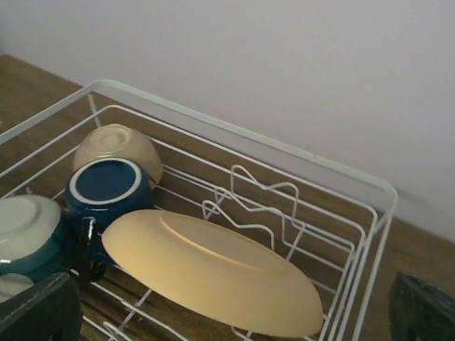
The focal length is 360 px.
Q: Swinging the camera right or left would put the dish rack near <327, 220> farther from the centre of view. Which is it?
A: left
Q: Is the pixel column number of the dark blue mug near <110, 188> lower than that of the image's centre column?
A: yes
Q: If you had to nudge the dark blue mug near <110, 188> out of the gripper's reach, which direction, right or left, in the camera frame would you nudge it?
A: left
